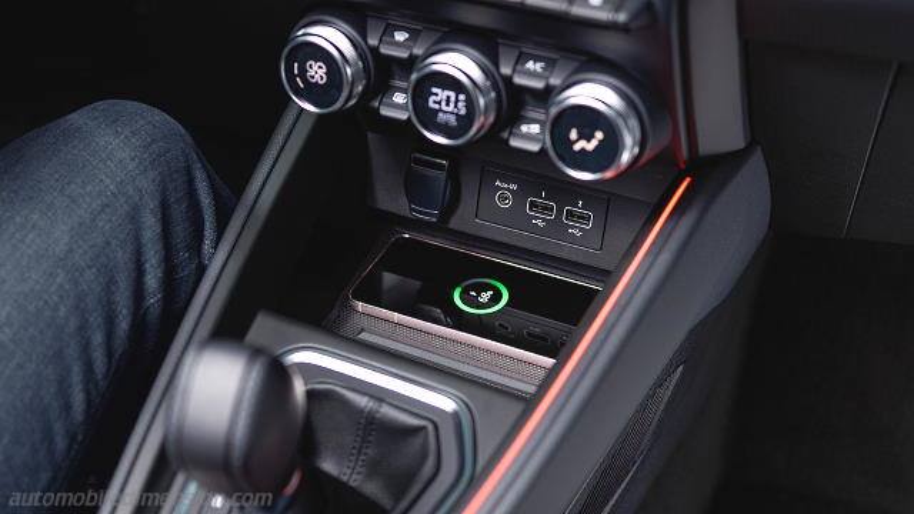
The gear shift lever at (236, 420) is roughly 61 mm across.
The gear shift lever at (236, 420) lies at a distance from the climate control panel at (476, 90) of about 207 mm.
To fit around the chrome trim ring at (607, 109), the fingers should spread 46 mm.
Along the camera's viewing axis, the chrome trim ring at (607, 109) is 778 mm out.
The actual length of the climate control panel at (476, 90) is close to 193 mm.
